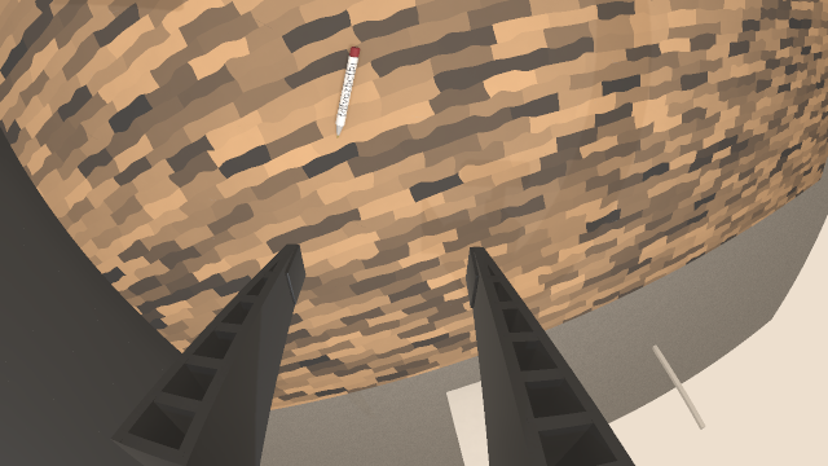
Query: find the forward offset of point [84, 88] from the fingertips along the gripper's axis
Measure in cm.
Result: Projected onto the approach axis, the distance from the fingertips to point [84, 88] comes to 21.3 centimeters.
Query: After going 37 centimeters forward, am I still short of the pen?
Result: no
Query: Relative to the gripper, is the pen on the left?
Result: yes
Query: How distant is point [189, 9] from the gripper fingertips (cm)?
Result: The distance separating point [189, 9] from the fingertips is 34.1 centimeters.
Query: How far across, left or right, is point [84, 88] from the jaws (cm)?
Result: Taken left-right from the claw, point [84, 88] is located 37.2 centimeters left.
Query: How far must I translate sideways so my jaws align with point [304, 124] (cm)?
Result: The side-to-side move that centers the gripper on point [304, 124] is 10.6 centimeters left.
